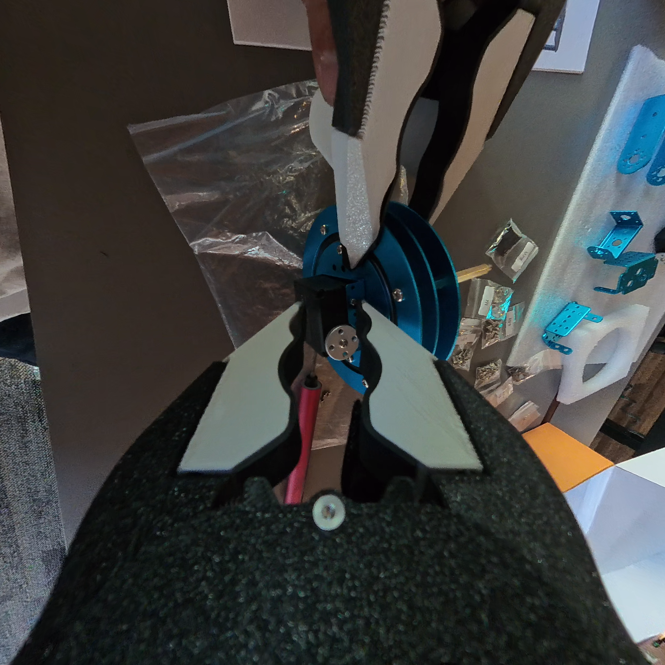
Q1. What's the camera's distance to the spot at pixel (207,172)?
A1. 182 millimetres

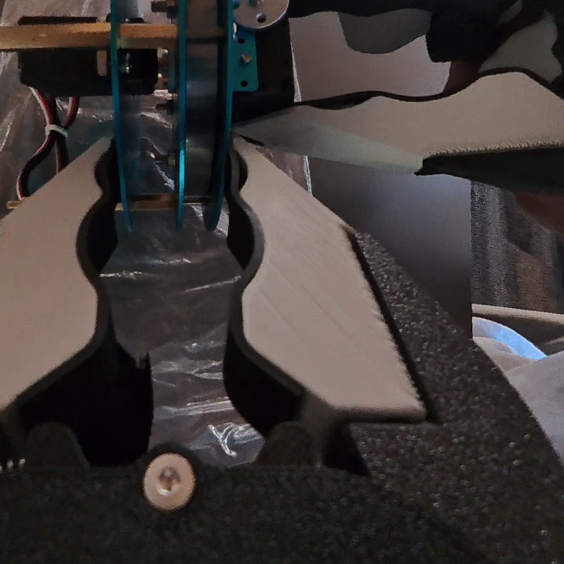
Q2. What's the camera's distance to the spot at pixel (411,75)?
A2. 358 millimetres

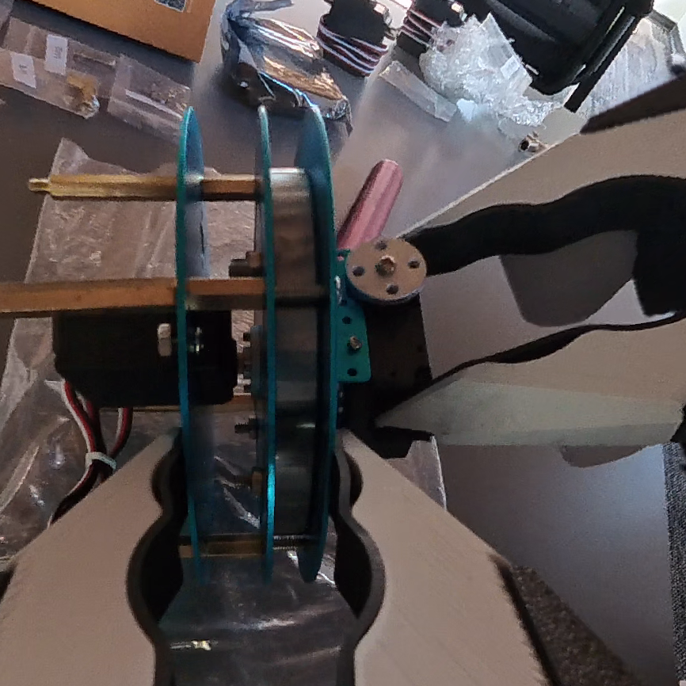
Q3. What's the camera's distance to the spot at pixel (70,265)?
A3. 259 millimetres

